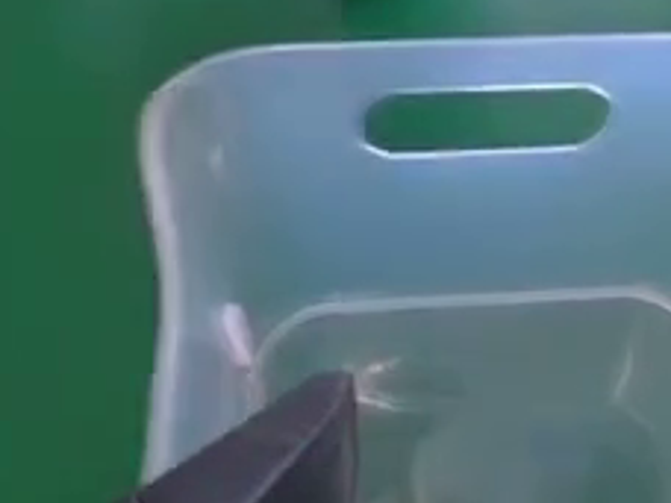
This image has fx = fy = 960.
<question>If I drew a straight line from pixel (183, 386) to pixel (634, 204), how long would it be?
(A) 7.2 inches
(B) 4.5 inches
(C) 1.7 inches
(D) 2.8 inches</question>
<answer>(B)</answer>
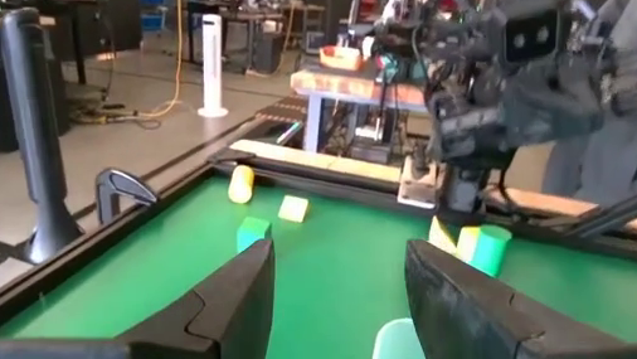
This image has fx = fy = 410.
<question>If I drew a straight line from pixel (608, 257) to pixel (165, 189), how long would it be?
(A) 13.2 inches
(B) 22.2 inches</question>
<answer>(B)</answer>
